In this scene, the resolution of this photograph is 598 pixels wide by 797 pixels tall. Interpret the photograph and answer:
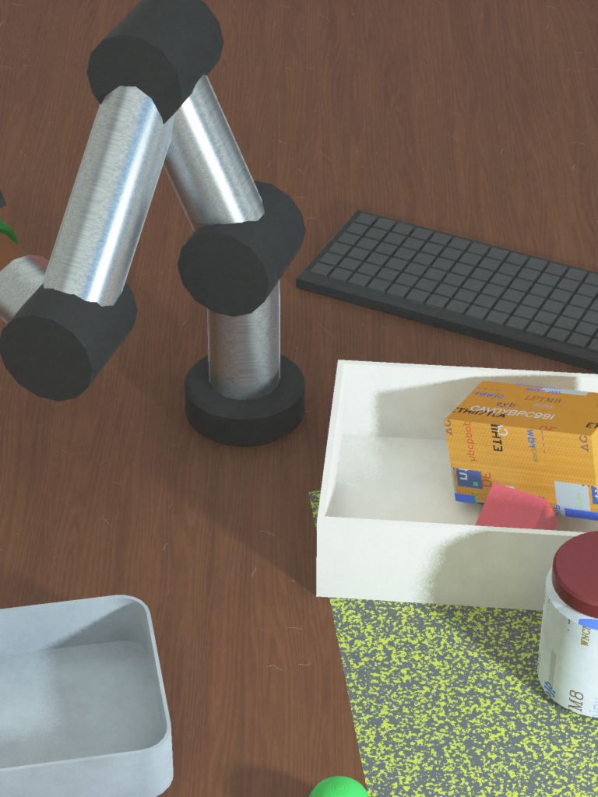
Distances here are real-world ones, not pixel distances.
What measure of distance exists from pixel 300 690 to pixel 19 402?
414mm

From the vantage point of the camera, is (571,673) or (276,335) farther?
(276,335)

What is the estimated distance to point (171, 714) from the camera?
146.9 cm

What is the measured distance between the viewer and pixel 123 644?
1521mm

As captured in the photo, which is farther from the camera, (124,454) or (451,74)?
(451,74)

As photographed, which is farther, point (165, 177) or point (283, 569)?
point (165, 177)

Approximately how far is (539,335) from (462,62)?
0.53 meters

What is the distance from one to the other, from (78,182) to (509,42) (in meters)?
0.85

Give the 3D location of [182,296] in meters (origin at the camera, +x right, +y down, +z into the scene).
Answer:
(-0.105, -0.092, 1.884)

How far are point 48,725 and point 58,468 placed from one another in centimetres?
28.9

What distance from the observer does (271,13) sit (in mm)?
2333

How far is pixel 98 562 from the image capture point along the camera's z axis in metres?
1.60

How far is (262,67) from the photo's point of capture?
7.323 ft

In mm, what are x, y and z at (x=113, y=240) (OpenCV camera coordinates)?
(-138, -118, 1549)

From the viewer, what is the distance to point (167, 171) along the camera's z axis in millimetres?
1606

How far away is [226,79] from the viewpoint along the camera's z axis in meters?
2.21

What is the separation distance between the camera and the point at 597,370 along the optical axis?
1.79 metres

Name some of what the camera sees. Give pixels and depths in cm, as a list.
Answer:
- keyboard (461,287): 187.3 cm
